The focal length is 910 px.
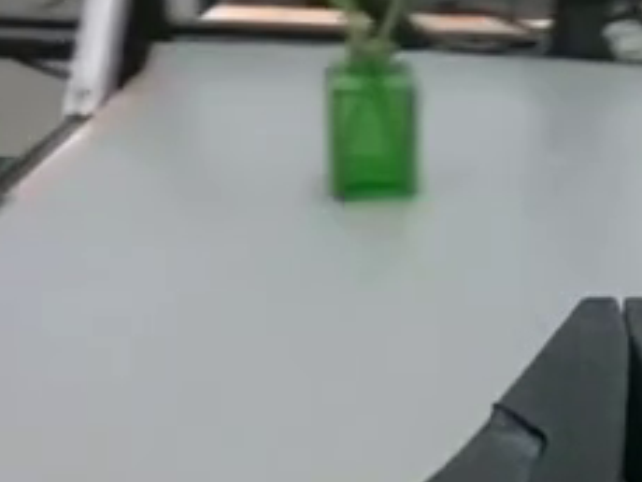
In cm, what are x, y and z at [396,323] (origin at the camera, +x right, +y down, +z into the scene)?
(3.7, 3.9, 44.3)

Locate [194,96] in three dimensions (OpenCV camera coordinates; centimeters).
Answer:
(-9.0, -10.8, 71.2)

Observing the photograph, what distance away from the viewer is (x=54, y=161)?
0.623 metres

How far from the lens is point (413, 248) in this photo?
504mm

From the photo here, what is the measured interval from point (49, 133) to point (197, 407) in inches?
12.99

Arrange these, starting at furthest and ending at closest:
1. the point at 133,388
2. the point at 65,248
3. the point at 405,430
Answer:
the point at 65,248 > the point at 133,388 > the point at 405,430

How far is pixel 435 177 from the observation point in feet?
1.880

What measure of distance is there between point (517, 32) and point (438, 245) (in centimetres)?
34.0

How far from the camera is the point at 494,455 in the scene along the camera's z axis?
6.7cm

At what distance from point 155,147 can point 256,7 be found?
356 mm

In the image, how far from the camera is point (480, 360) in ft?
1.357

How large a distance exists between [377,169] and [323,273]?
8.6 cm

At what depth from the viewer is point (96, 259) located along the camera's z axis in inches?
20.23

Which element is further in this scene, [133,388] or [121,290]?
[121,290]

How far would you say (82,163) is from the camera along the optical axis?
0.617m

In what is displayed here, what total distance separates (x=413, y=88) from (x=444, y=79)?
0.201 metres

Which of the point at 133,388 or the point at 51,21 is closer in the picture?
the point at 133,388

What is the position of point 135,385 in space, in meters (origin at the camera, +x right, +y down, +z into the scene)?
(-0.075, 0.060, 0.421)

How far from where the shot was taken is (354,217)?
536 millimetres

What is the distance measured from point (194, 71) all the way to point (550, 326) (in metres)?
0.421

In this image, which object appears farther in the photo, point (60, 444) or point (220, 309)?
point (220, 309)

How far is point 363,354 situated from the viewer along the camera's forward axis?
42.6cm

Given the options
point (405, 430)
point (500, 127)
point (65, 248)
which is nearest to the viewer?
point (405, 430)
